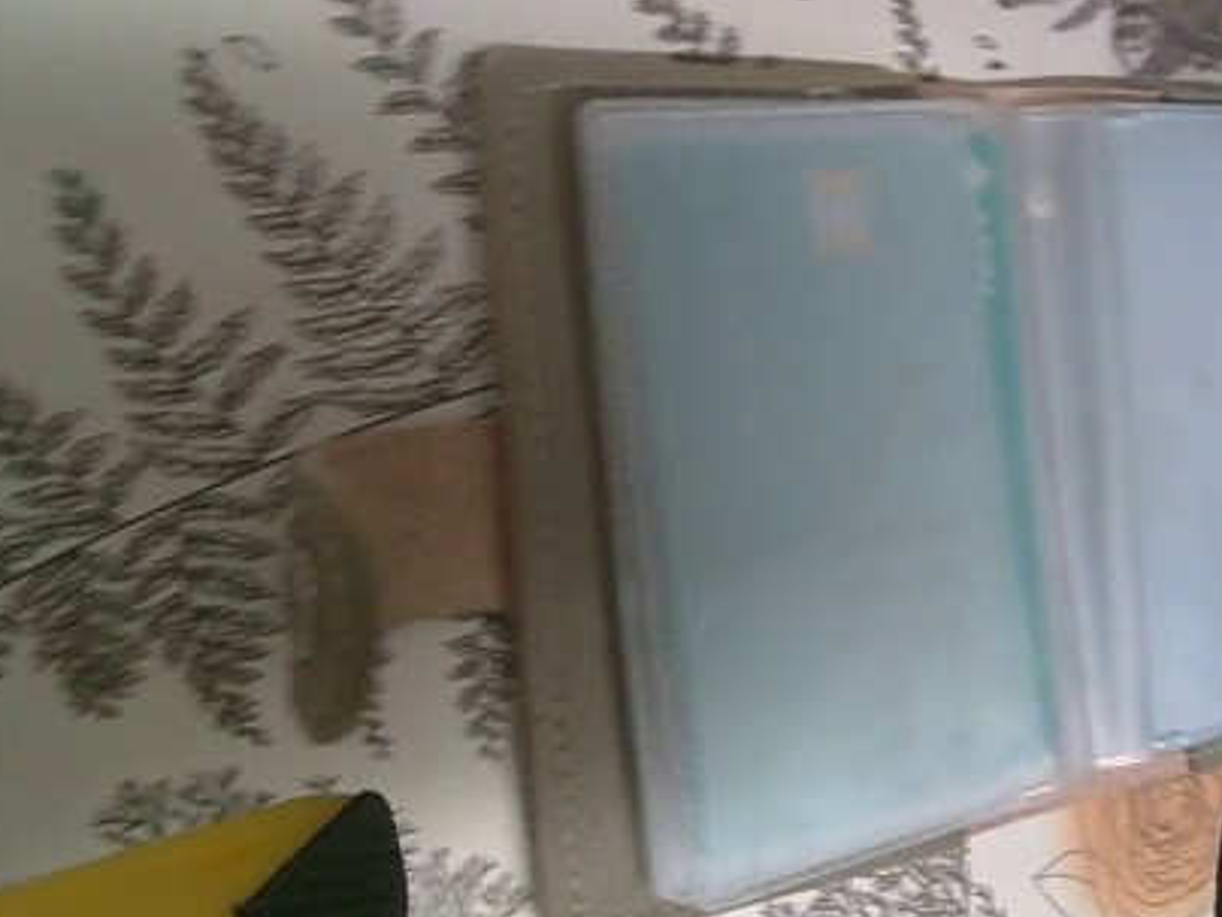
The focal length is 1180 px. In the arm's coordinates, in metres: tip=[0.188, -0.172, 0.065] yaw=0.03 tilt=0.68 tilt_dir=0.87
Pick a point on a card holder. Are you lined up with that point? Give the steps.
Card holder: at (530, 534)
Spot straight below the gripper: (600, 722)
Error right in the image ≈ -0.008 m
Error up in the image ≈ 0.023 m
Image right, in the arm's axes = (cos(yaw), sin(yaw)) = (cos(0.03), sin(0.03)) = (1.000, 0.030)
Image up, in the arm's axes = (-sin(yaw), cos(yaw)) = (-0.030, 1.000)
Move = error right · image right + error up · image up = -0.008 · (1.000, 0.030) + 0.023 · (-0.030, 1.000) = (-0.009, 0.023) m
Goal = tip + move = (0.188, -0.172) + (-0.009, 0.023) = (0.179, -0.149) m
Distance to move = √((-0.009)² + 0.023²) = 0.025 m
Lined up (within 0.02 m)? 0.025 ≥ 0.02, so no
